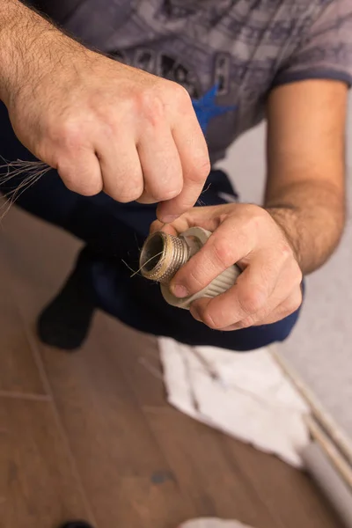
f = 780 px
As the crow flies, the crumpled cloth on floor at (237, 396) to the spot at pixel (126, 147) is 90.6 cm.
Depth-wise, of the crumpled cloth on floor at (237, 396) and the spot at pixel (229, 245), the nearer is the spot at pixel (229, 245).
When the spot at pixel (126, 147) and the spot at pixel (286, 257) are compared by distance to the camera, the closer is the spot at pixel (126, 147).
